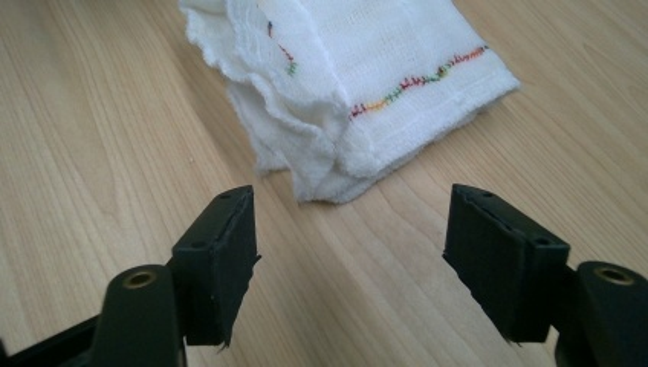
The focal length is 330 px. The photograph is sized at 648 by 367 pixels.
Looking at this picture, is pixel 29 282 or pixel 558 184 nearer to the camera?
pixel 29 282

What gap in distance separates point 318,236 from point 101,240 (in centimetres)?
8.9

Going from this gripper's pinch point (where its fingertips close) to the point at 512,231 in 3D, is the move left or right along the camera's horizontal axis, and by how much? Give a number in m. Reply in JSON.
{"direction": "right", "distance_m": 0.032}

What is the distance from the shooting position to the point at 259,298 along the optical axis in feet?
0.441

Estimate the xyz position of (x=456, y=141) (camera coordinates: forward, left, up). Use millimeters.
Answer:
(177, -71, 22)

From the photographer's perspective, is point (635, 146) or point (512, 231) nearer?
point (512, 231)

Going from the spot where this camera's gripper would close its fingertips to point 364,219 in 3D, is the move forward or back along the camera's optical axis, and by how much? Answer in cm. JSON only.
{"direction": "forward", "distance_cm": 4.1}

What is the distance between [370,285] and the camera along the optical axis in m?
0.142

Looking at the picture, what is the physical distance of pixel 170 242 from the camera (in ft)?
0.453

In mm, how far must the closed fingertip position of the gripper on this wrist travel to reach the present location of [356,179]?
41

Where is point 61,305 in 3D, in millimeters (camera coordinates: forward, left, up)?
(124, 99, -46)

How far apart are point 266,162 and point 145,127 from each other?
6.0 centimetres

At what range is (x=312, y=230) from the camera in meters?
0.148

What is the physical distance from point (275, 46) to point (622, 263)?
19.9 cm

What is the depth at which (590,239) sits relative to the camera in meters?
0.165

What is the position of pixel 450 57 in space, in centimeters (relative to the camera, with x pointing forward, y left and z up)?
(16.5, -6.3, 6.3)

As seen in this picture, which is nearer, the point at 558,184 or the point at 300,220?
the point at 300,220

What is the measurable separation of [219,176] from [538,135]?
17.4 centimetres

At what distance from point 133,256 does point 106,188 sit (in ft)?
0.110

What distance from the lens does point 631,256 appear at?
0.537 ft

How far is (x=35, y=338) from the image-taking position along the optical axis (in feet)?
0.391

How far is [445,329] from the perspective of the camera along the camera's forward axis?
13.9cm

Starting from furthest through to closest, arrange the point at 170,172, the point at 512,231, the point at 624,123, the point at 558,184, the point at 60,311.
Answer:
the point at 624,123
the point at 558,184
the point at 170,172
the point at 60,311
the point at 512,231

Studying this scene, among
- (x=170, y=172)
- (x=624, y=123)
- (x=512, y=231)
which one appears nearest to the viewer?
(x=512, y=231)

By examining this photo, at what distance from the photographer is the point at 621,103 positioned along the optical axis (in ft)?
0.673

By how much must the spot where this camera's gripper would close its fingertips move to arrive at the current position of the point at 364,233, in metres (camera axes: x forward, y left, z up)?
(0.039, -0.010, -0.016)

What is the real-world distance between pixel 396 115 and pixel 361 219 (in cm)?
5.1
